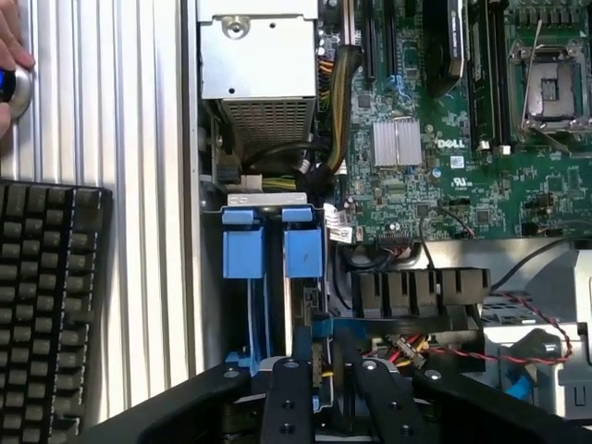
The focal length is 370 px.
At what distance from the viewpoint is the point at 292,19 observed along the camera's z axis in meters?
0.20

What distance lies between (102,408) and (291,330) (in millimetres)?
262

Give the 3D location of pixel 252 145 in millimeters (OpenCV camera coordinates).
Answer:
(-34, -63, 284)

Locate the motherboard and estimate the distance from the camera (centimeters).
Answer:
[435, 176], 34.3 centimeters

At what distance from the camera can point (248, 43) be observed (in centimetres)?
19.8

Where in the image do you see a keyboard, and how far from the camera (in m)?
[46, 305], 0.318 m

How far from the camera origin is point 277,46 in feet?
0.65

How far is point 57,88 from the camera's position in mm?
364

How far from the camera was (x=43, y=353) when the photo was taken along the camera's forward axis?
0.32 meters

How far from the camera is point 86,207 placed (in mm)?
330

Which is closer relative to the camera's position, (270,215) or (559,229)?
(270,215)

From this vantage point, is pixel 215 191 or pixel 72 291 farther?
pixel 72 291

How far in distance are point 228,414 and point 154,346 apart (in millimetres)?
300

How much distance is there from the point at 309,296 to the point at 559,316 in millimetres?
211

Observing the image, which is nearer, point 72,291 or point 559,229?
point 72,291

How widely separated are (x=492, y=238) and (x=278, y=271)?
0.752ft

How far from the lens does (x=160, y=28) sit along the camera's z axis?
369mm

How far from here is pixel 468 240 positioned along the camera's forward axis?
35.7 cm

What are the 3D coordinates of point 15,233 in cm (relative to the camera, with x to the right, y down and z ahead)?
(-25.0, 0.7, 32.1)
